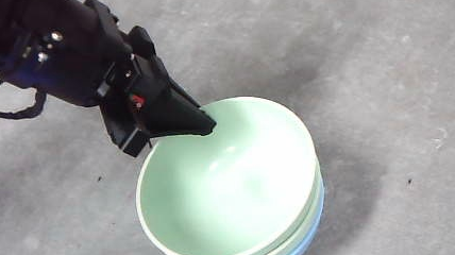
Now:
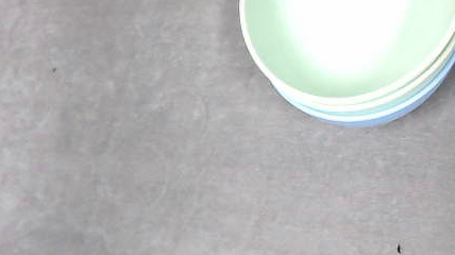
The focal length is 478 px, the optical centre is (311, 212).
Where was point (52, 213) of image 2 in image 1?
hidden
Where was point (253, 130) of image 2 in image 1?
[373, 220]
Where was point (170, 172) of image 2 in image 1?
hidden
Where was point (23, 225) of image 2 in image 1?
[136, 240]
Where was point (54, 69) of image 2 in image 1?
hidden
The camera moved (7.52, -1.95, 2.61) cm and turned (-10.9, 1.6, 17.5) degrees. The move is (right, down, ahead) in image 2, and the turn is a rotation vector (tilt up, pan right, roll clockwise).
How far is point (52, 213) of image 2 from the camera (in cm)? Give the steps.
Same point in image 1: hidden, so can't triangulate
Depth: about 40.6 cm
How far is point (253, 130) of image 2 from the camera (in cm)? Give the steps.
Same point in image 1: (373, 220)
Lens distortion: small
Without the rotation = (373, 220) rotated by (10.9, -1.6, -17.5) degrees = (346, 112)
Shift in x = 346 - 253 = 93 px
Pixels from centre = 346 - 311 = 35 px
Depth = (focal length * move right - pixels from centre * move ahead) / shift = (478 * 7.52 - 35 * 2.61) / 93 = (3594.56 - 91.35) / 93 = 3503.21 / 93 = 37.7 cm
